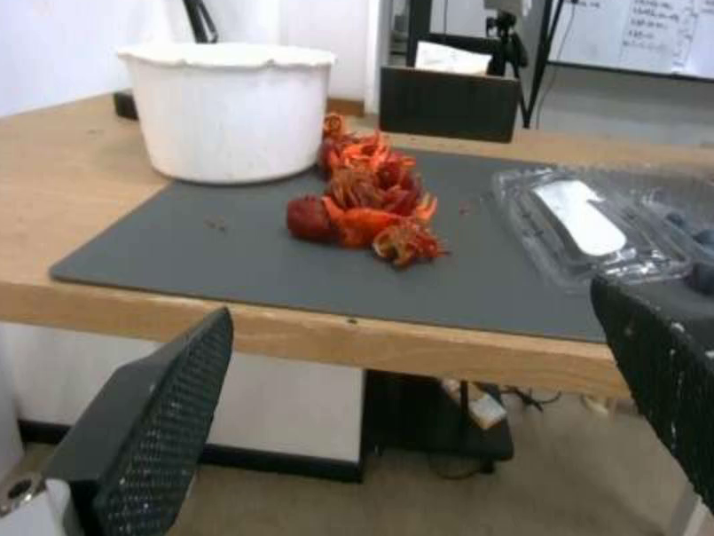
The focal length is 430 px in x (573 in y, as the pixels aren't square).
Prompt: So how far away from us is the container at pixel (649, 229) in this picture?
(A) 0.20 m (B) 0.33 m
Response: (B) 0.33 m

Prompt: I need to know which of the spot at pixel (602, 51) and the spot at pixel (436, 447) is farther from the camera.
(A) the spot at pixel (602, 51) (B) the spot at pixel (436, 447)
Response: (A) the spot at pixel (602, 51)

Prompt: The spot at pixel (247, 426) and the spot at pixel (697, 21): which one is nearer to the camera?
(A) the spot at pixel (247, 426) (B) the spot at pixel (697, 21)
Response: (A) the spot at pixel (247, 426)

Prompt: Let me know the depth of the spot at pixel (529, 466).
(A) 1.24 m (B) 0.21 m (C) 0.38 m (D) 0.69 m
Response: (A) 1.24 m

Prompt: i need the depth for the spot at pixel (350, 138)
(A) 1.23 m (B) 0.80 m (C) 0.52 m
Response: (C) 0.52 m

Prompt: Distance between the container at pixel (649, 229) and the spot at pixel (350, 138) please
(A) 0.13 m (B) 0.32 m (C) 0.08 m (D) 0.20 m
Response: (B) 0.32 m

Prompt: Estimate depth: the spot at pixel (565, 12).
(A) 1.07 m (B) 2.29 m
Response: (B) 2.29 m

